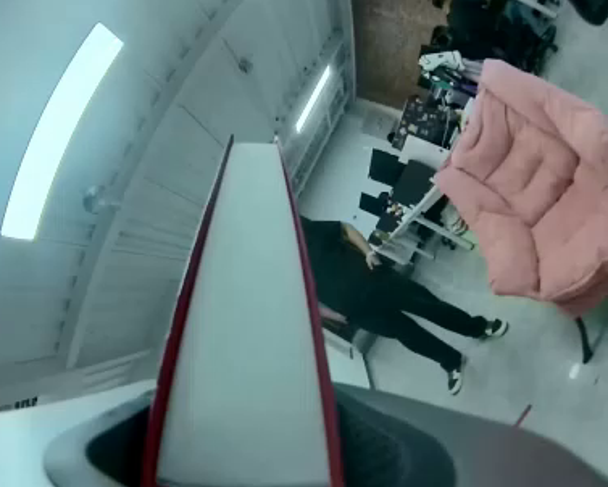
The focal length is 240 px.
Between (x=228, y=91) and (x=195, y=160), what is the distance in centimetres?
80.0

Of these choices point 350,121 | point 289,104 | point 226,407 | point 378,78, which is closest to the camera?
point 226,407

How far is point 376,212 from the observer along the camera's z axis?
3183 millimetres

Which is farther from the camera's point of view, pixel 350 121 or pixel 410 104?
pixel 350 121

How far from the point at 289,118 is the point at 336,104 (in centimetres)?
182.1

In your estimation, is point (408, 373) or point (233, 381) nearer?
point (233, 381)

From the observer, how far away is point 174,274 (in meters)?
2.670

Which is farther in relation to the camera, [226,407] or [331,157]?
[331,157]

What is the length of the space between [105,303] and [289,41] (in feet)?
12.429

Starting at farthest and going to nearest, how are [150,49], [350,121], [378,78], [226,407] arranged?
[350,121] > [378,78] > [150,49] > [226,407]

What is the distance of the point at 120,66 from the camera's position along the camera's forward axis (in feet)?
3.676

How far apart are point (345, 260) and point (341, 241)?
12.8 cm

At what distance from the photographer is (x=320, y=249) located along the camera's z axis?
134.9cm

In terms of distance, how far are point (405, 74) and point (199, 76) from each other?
12.442 ft

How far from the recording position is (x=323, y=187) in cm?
495.8

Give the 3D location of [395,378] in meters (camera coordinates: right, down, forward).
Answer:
(1.072, 1.458, 2.490)

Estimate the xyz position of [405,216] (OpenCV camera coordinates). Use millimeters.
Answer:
(1076, -283, 2578)

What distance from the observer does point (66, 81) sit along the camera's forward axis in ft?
2.183

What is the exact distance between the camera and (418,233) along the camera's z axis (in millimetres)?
3811

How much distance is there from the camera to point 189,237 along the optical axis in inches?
104.65

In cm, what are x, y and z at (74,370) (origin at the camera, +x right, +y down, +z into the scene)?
(-195.1, 112.0, 136.2)

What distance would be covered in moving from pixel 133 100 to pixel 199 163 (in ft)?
3.239

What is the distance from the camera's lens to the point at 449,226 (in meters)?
2.383
